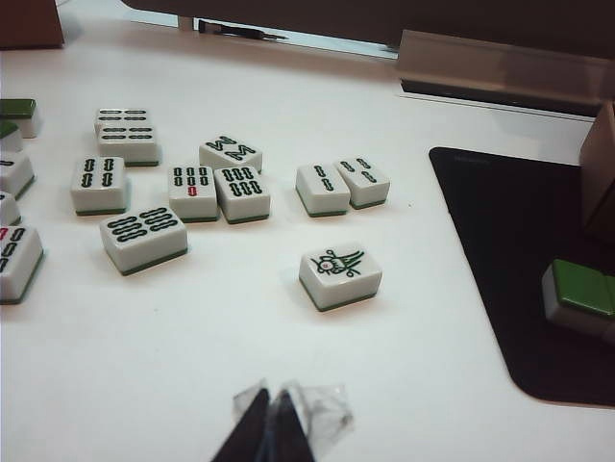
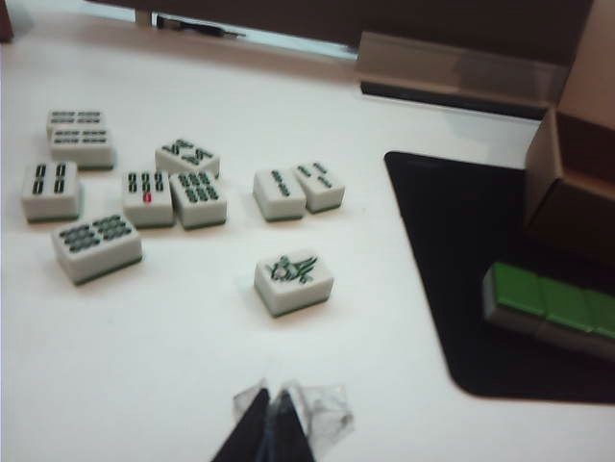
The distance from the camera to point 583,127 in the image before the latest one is 23in.
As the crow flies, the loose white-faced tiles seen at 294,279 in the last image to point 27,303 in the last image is 6in.
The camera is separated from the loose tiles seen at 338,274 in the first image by 10in.
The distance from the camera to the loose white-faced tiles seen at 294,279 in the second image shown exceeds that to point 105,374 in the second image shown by 2in.
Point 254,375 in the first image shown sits 9in from the camera.
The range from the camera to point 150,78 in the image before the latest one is 21in.
